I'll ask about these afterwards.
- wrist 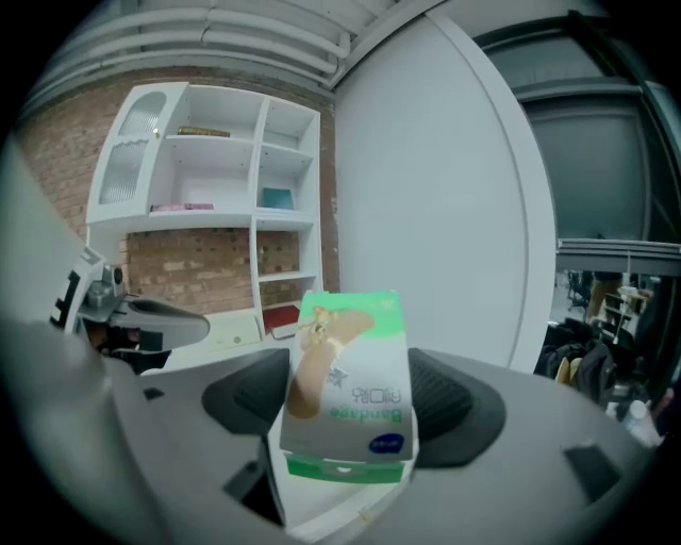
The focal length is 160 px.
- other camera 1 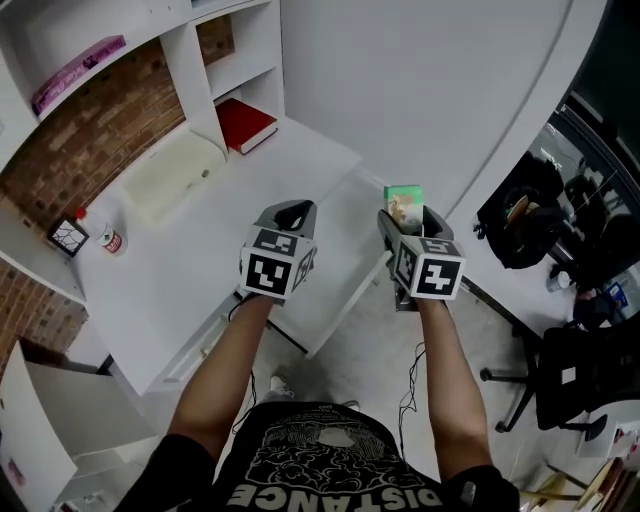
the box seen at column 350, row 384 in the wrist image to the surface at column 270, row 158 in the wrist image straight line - 921 millimeters
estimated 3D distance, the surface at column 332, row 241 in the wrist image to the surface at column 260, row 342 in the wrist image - 816 millimeters
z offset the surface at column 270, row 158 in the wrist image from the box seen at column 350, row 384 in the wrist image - 581 millimeters
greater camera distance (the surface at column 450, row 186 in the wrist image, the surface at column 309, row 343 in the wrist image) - the surface at column 450, row 186 in the wrist image
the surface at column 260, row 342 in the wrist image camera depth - 569 millimeters
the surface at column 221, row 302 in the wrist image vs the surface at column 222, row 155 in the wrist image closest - the surface at column 222, row 155 in the wrist image
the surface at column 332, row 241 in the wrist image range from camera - 1162 millimeters
